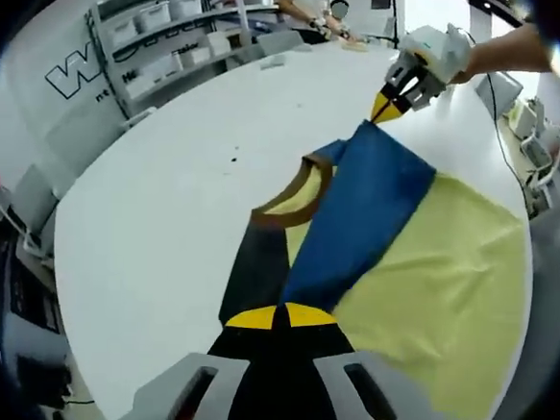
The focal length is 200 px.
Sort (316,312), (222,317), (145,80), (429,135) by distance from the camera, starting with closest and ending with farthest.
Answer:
1. (316,312)
2. (222,317)
3. (429,135)
4. (145,80)

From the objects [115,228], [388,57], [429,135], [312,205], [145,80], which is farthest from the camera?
[145,80]

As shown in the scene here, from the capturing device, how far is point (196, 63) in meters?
1.57

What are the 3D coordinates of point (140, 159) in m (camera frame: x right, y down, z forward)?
(-0.345, -0.127, 0.410)

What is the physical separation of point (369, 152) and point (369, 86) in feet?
1.32

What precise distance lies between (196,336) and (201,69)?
9.016 feet

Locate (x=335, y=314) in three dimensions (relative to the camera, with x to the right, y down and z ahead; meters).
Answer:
(0.053, 0.100, 0.172)

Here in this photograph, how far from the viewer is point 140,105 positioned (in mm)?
1525

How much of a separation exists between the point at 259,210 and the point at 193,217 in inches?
3.91

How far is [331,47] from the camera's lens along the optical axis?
3.383ft

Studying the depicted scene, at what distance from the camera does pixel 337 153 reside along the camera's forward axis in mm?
295

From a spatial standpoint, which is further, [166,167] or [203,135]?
[203,135]

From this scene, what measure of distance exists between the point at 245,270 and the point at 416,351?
7.94 inches

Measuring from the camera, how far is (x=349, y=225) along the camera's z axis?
214mm

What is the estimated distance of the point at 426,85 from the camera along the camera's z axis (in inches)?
7.28

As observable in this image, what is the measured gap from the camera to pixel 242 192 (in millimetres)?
288

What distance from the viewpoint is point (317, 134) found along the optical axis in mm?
355

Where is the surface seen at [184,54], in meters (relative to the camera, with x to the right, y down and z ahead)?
(-0.993, -1.634, 1.500)

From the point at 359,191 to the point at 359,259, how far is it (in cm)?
8.4

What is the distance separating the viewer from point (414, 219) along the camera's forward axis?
0.22 meters

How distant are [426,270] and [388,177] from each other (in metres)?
0.13

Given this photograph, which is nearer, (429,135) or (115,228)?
(115,228)

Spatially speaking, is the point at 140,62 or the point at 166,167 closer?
the point at 166,167
